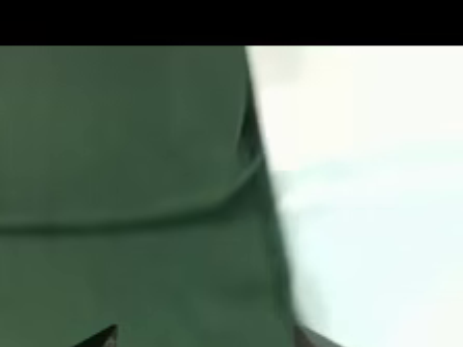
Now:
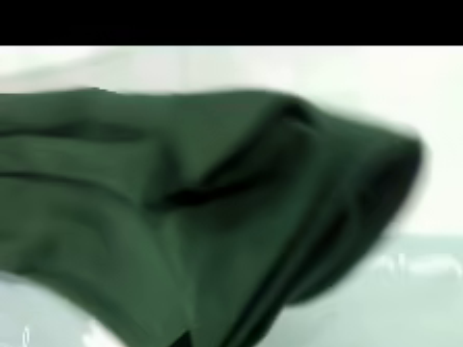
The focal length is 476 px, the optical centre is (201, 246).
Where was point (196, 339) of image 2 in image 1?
on the gripper
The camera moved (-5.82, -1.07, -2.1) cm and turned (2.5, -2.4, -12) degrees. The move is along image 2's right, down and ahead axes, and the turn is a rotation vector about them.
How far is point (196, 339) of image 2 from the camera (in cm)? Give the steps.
In image 1: it moves with the camera, so can't triangulate
Estimated depth: about 17.8 cm
